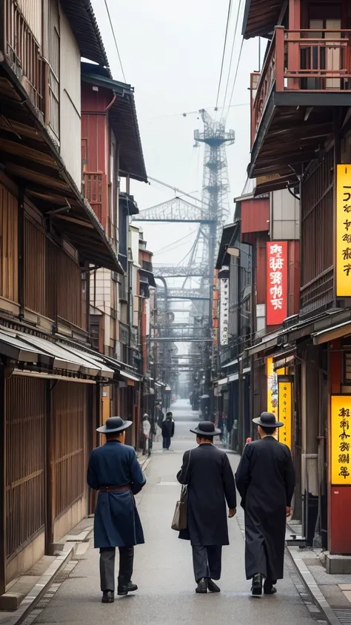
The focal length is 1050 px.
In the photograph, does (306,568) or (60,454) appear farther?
(60,454)

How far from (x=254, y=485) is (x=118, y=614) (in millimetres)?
2584

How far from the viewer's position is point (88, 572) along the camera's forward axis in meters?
15.0

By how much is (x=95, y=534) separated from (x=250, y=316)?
3292 cm

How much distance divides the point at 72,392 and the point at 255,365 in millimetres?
21622

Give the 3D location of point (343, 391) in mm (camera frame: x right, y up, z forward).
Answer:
(2411, -1128, 15031)

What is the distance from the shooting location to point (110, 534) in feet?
41.3

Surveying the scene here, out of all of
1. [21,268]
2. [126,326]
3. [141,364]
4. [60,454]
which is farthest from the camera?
[141,364]

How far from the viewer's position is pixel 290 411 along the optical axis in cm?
2323

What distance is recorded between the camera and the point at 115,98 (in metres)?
30.5

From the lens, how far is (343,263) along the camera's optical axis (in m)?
14.5

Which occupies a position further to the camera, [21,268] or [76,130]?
[76,130]

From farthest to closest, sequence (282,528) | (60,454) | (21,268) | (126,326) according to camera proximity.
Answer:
(126,326)
(60,454)
(21,268)
(282,528)

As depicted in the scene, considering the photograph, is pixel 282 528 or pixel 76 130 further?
pixel 76 130

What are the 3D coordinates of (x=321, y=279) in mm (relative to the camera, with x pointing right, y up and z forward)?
(2628, 586, 18797)

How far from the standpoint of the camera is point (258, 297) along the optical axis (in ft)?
136

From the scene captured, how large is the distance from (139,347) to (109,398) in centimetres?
2169

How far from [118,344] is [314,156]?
84.6 ft

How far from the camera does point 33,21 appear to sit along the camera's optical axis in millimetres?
17000

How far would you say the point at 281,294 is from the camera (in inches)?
1224

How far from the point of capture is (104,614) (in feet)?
37.6

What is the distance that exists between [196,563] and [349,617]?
2.49 metres

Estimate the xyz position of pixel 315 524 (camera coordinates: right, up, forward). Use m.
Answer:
(2.20, -3.33, 16.45)
